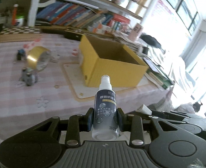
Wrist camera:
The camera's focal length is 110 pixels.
The lens-cleaner spray bottle @ [105, 108] — depth? Roughly is fine.
5 inches.
Of the spot at pixel [105, 25] and the spot at pixel [167, 14], which sits deeper in the scene?
The spot at pixel [167, 14].
How much farther from the viewer is the spot at pixel [141, 92] than the spot at pixel [106, 102]? Roughly is fine.
14 inches.
